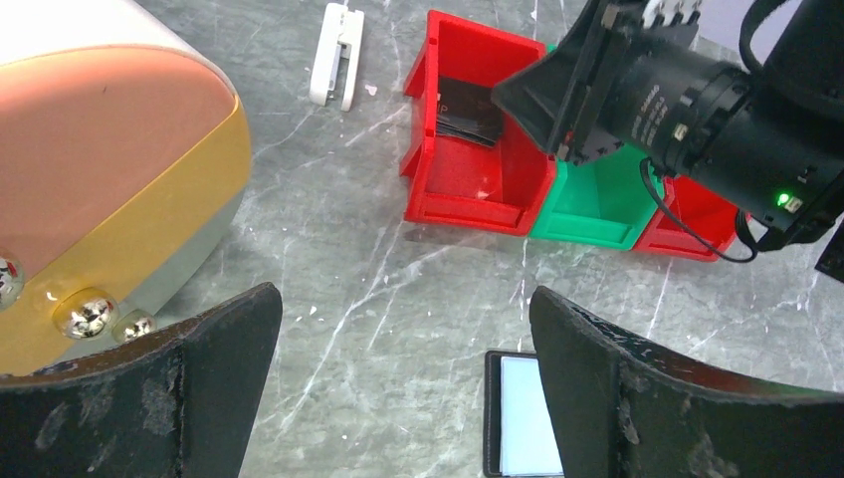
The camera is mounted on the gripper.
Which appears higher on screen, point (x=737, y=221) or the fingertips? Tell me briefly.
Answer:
Point (x=737, y=221) is higher in the photo.
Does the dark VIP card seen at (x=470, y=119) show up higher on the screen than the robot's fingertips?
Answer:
Yes.
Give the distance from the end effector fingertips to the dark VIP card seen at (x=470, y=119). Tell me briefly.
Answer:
About 0.330 meters.
